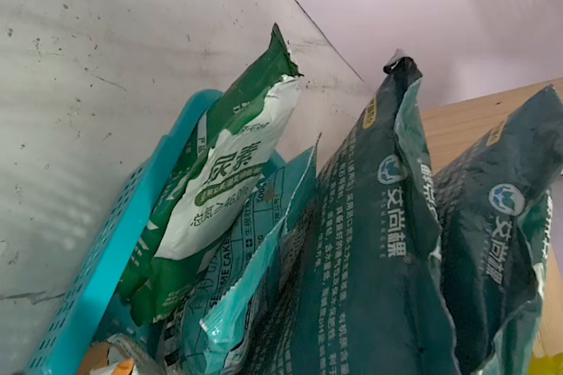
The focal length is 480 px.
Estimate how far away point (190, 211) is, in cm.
27.4
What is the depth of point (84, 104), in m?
0.38
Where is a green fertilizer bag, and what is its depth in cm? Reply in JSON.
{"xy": [239, 132], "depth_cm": 24.3}
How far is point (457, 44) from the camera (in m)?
0.68
